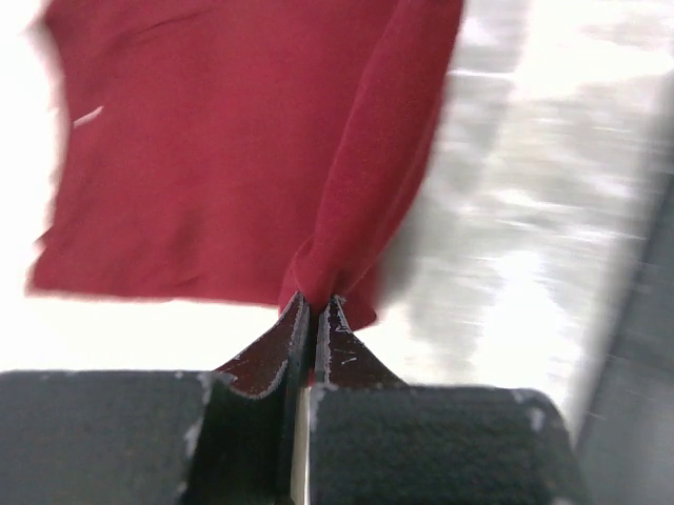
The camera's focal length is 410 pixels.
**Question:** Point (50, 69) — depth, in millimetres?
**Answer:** 313

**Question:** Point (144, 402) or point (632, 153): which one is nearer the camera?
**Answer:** point (144, 402)

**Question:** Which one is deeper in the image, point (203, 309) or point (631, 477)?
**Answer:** point (203, 309)

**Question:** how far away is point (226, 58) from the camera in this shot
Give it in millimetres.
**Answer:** 270

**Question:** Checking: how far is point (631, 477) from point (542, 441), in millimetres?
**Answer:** 259

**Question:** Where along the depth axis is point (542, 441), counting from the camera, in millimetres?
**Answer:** 30

